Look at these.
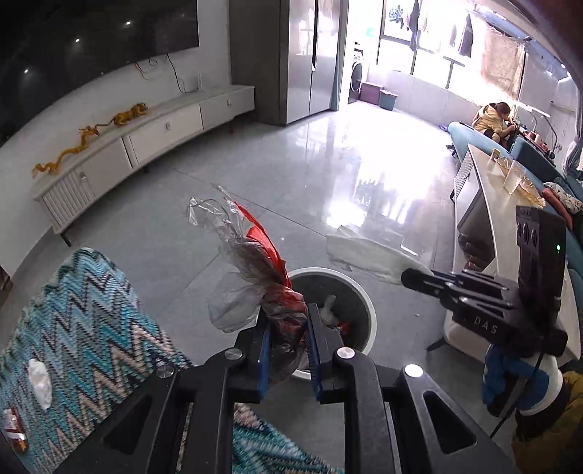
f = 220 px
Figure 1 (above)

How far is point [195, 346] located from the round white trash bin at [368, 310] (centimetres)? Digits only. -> 52.7
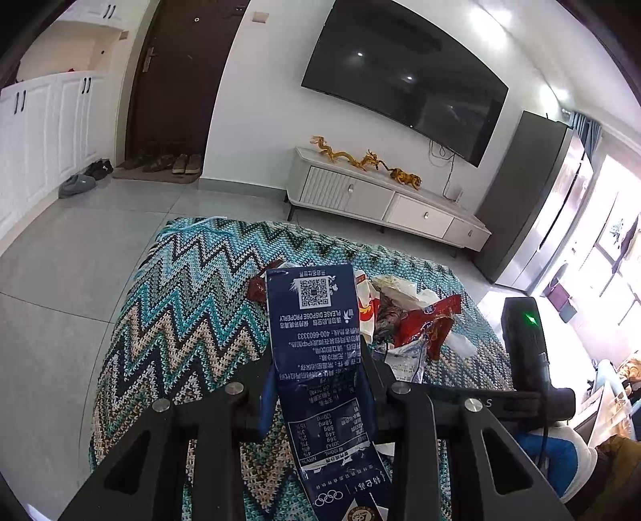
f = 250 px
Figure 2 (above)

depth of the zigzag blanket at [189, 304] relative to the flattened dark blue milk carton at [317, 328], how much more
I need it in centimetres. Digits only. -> 13.5
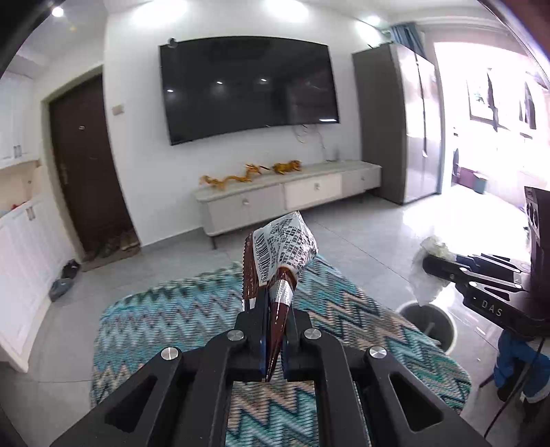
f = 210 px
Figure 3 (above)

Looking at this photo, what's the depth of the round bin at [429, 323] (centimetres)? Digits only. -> 54.8
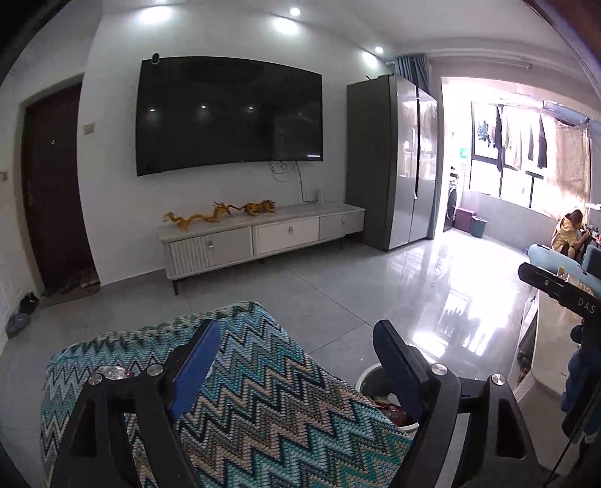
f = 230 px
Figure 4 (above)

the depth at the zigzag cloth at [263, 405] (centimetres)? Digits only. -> 31.0
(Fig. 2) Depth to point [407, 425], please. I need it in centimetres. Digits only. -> 6.2
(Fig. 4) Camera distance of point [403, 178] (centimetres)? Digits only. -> 187.9
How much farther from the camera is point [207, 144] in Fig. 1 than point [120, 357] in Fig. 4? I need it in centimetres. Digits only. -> 116.0
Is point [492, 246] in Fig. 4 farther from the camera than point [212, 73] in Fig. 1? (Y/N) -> Y.
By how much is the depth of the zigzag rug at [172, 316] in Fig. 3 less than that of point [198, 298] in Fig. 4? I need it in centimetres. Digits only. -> 100.6
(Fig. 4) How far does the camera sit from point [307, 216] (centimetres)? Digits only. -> 184.2
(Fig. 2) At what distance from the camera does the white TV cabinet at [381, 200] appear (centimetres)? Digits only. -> 149.7
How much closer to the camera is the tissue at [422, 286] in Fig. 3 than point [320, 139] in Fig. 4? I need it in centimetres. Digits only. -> 171.1
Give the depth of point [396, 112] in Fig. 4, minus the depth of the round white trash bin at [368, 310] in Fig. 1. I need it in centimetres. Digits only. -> 112.3
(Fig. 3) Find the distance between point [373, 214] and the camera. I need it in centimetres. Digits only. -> 179.1
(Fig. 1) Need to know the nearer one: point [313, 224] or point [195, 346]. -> point [195, 346]
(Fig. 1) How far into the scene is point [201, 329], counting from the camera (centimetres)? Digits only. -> 66.4
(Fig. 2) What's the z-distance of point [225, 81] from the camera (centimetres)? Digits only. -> 105.4
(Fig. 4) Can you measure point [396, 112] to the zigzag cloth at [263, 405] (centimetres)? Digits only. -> 217.8
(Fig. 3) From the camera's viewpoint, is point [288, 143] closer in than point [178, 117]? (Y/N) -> N.
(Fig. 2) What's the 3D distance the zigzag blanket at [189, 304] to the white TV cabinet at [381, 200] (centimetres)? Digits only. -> 147.3
